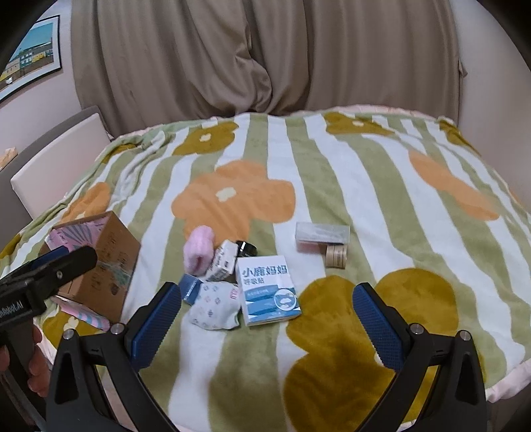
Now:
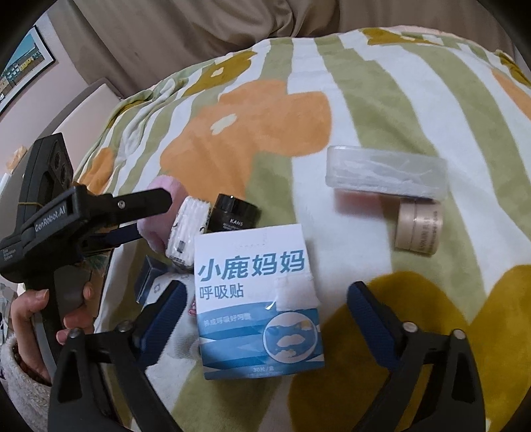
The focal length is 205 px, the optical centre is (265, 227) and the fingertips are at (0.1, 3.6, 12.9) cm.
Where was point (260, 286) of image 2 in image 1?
[270, 278]
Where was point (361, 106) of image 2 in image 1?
[313, 194]
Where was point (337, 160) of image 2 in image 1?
[299, 227]
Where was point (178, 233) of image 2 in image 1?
[224, 257]
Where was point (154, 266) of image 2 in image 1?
[198, 277]
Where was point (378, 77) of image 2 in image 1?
[326, 173]
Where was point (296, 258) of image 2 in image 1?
[283, 268]
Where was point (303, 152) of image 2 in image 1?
[279, 221]
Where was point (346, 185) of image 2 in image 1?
[302, 239]
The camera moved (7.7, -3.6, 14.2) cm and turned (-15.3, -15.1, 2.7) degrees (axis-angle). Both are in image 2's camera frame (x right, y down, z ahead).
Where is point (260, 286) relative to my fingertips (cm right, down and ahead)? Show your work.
In image 1: (270, 278)
Lens distortion: small
Corrected for the turn = (270, 278) rotated by (15.3, 15.1, -2.7) degrees = (326, 221)
Parallax in x = 326 - 260 = 66 px
Pixels from centre = 326 - 265 = 61 px
Depth = (focal length × move right - pixels from centre × move ahead) / parallax = (205 × 7.7 - 61 × 14.2) / 66 = (1578.5 - 866.2) / 66 = 712.3 / 66 = 10.8 cm
Right of the camera = (x - centre x) × depth / focal length = (260 - 265) × 10.8 / 205 = -0.3 cm
Down from the camera = (y - centre y) × depth / focal length = (286 - 227) × 10.8 / 205 = 3.1 cm
From the fingertips = (right, down, depth) - fingertips = (-0.3, 3.1, 10.8) - (0.1, 3.6, 12.9) = (-0.4, -0.5, -2.1) cm
Would the fingertips close on that exact spot? yes
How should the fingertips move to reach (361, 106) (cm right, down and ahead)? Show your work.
In image 1: (313, 194)
Lens distortion: too large to triangulate
Depth ≈ 16.4 cm
Right of the camera ≈ 9.7 cm
Down from the camera ≈ -12.1 cm
From the fingertips = (right, down, depth) - fingertips = (9.7, -12.1, 16.4) - (0.1, 3.6, 12.9) = (9.6, -15.7, 3.5) cm
Would the fingertips close on that exact spot? no
